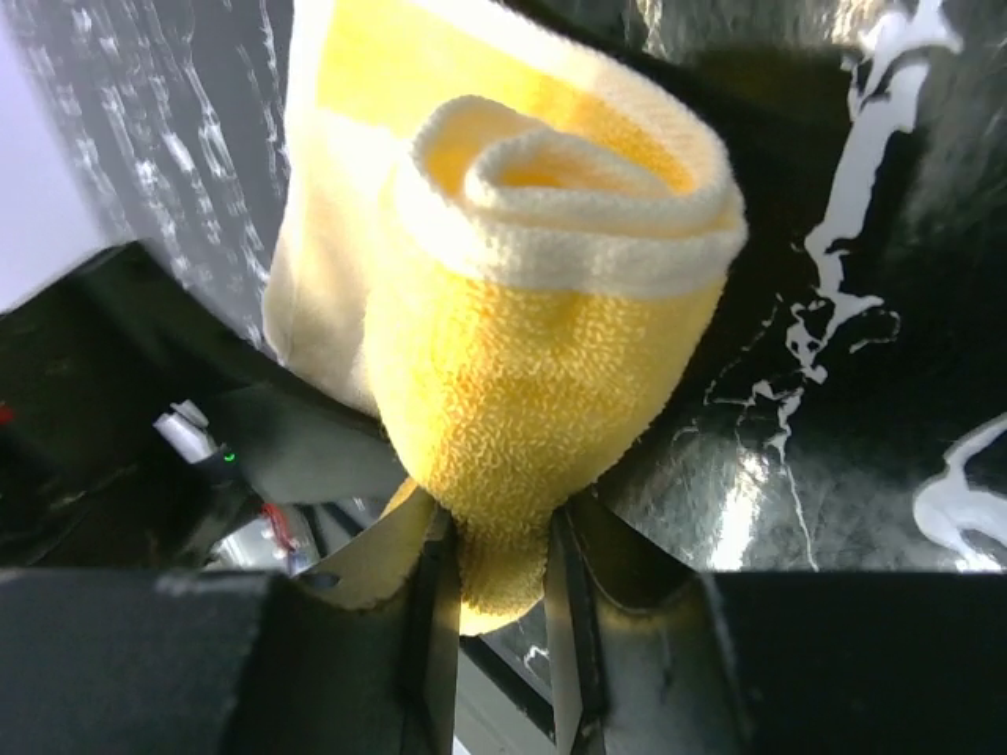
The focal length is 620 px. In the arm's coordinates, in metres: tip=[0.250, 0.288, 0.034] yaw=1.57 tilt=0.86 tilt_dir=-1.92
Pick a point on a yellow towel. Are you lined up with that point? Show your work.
Yellow towel: at (512, 235)
Where the gripper would land if lowered straight down: (573, 419)
Offset right in the picture ≈ 0.031 m (measured parallel to the ground, though from here the point appears left of the landing spot)
Offset up in the picture ≈ 0.073 m
Picture right, in the arm's axes = (cos(yaw), sin(yaw)) = (cos(1.57), sin(1.57)) = (0.001, 1.000)
Picture up, in the arm's axes = (-sin(yaw), cos(yaw)) = (-1.000, 0.001)
Move = offset right * picture right + offset up * picture up = 0.031 * (0.001, 1.000) + 0.073 * (-1.000, 0.001) = (-0.073, 0.031) m
New position = tip + move = (0.250, 0.288) + (-0.073, 0.031) = (0.177, 0.319) m
Length of the move = sqrt((-0.073)^2 + 0.031^2) = 0.079 m
Lined up (within 0.02 m)? 0.079 >= 0.02, so no
